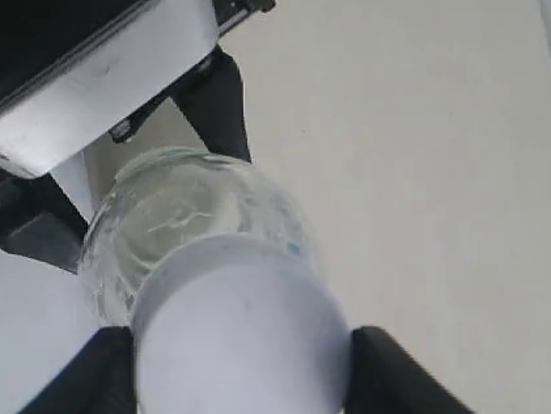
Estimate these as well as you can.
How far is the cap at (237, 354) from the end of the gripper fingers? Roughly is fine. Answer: 18 millimeters
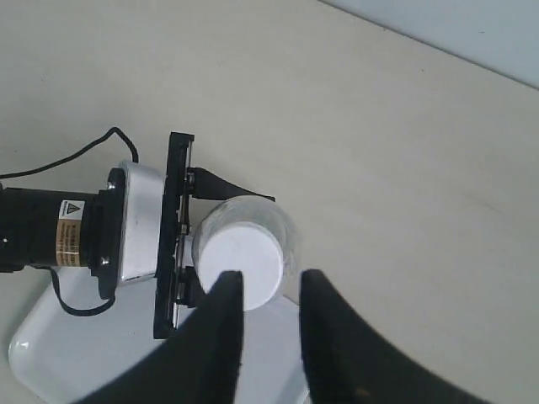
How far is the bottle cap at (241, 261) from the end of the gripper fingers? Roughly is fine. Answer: 65 millimeters
